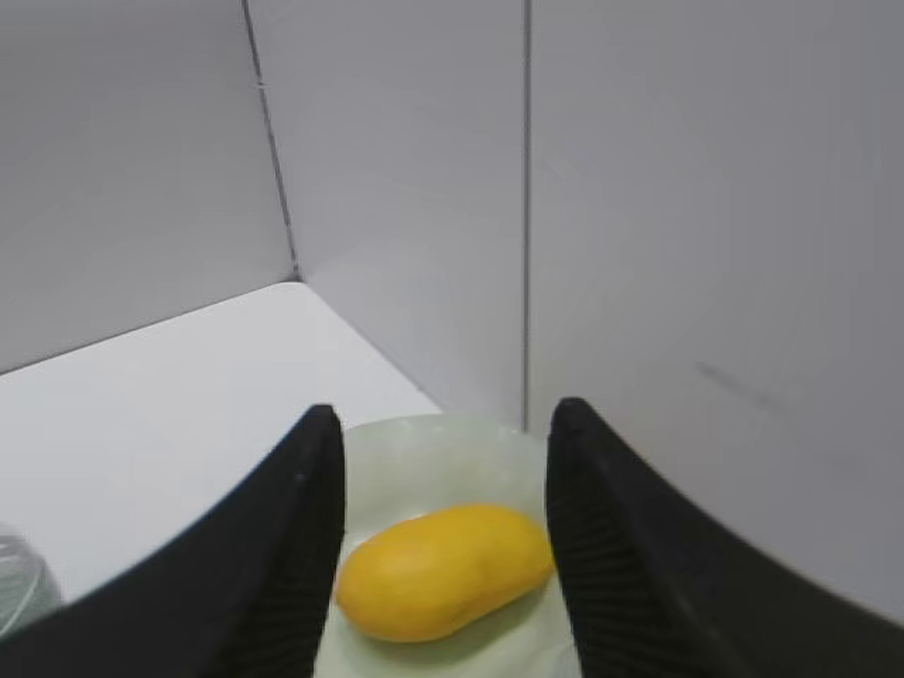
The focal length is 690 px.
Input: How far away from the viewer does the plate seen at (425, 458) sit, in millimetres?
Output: 466
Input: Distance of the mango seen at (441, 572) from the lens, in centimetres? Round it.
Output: 37
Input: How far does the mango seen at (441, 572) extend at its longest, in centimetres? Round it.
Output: 11
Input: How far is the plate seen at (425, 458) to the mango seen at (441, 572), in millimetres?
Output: 108
